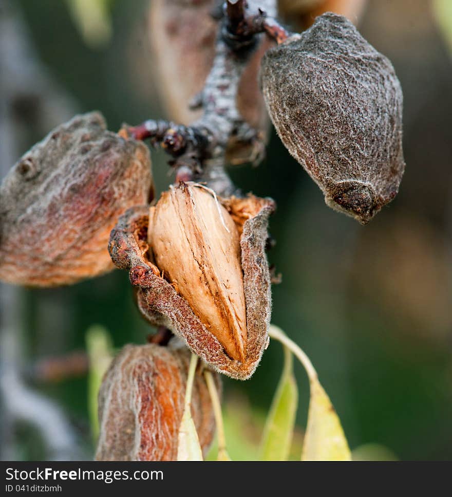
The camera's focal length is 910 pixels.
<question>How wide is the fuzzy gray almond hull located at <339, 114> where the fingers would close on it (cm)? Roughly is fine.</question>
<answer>2</answer>
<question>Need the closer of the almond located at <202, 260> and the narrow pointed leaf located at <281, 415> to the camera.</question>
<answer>almond</answer>
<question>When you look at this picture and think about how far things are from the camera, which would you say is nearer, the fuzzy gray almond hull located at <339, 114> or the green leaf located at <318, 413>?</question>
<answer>fuzzy gray almond hull</answer>
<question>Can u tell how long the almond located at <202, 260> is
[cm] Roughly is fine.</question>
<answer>3</answer>
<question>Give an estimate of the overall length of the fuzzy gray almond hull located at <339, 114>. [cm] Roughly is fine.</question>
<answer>3</answer>
